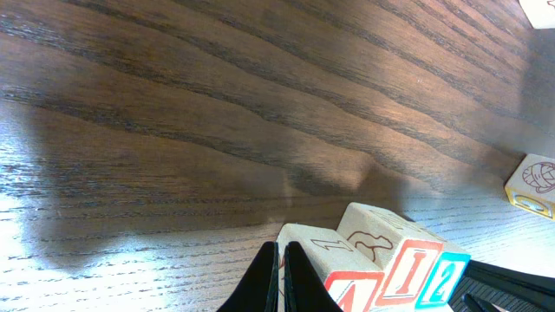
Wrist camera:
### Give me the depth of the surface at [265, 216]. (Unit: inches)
It's about 4.2 inches away.

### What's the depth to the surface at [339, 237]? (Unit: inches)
Maybe 4.7 inches.

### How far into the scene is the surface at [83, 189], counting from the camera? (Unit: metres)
0.074 metres or so.

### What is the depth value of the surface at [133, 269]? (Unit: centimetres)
8.8 centimetres, roughly.

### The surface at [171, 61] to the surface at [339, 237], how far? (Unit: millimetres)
About 92 millimetres, straight-line.

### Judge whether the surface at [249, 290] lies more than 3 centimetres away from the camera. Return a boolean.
true

